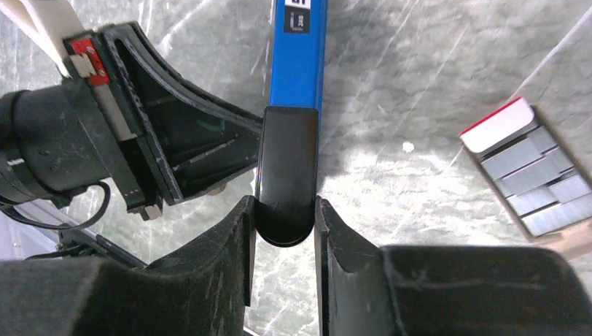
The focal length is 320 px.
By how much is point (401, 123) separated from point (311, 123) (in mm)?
89

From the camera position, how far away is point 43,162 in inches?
6.25

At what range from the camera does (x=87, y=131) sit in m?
0.150

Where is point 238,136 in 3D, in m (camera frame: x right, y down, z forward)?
(-0.037, -0.020, 0.202)

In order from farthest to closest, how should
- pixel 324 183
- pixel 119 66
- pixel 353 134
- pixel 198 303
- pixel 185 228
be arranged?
pixel 185 228 → pixel 324 183 → pixel 353 134 → pixel 119 66 → pixel 198 303

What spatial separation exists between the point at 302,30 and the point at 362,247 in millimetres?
104

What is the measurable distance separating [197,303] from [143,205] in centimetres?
12.2

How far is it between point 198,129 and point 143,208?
0.175ft

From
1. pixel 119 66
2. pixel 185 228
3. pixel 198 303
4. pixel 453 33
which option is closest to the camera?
pixel 198 303

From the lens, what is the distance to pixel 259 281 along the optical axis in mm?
301

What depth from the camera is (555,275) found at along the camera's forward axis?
3.1 centimetres

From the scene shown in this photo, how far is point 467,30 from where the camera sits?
173 millimetres

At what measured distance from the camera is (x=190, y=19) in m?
0.268

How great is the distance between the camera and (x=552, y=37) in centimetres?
15.6

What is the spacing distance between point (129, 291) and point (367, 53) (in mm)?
195

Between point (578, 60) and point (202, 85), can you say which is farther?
point (202, 85)

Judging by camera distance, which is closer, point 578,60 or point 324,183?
point 578,60

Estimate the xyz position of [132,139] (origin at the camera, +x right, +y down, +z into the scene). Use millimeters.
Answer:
(-86, -15, 167)

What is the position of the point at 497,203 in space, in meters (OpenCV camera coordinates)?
(0.121, 0.021, 0.186)

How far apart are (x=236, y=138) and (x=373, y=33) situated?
109mm

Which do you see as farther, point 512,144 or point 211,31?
point 211,31

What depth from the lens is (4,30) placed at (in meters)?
0.431

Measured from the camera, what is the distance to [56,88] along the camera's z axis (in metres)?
0.163
